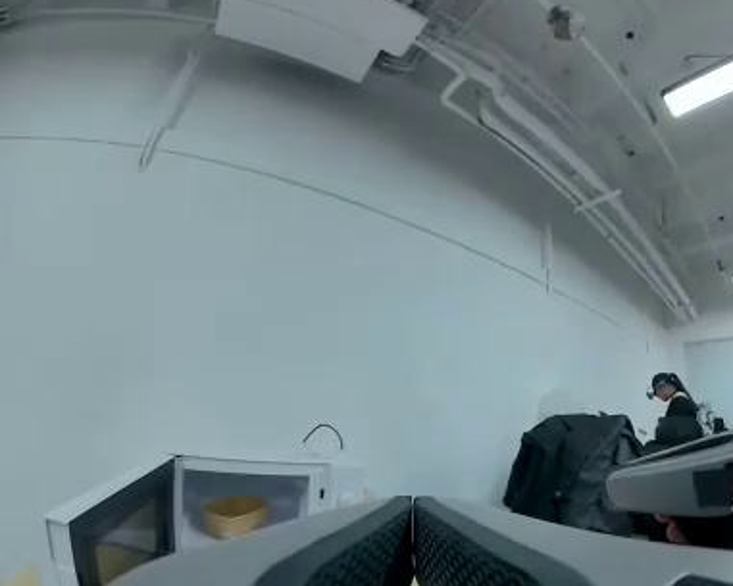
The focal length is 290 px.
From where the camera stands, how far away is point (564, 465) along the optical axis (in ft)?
2.047

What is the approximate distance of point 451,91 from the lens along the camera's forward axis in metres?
1.399

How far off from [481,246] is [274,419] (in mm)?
1522

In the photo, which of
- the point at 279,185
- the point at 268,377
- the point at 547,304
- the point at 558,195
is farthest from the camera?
the point at 558,195

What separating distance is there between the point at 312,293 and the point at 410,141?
1.184 metres

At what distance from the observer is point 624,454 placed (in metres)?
0.595

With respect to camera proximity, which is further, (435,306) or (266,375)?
(435,306)

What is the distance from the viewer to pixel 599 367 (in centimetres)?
208.3

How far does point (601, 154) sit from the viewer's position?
177.0 centimetres

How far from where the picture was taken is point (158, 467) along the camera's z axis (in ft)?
1.260

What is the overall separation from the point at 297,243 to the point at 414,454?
3.626 ft

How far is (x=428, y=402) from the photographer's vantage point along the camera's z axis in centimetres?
131.0

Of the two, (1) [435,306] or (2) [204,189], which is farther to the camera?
(1) [435,306]

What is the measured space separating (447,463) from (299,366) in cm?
89.1

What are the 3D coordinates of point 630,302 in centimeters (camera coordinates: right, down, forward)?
(319.8, -3.7, 276.1)

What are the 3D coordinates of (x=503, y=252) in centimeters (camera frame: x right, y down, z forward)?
(89.9, -29.6, 183.6)

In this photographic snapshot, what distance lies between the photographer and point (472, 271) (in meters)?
1.663

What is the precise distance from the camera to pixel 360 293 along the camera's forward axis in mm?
1338

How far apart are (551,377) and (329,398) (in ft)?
5.219

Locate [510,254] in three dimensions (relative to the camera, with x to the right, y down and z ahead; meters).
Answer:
(0.974, -0.293, 1.868)

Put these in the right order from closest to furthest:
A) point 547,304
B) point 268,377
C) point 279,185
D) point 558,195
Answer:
point 268,377
point 279,185
point 547,304
point 558,195

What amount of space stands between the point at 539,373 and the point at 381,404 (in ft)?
3.973

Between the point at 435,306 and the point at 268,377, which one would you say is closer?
the point at 268,377
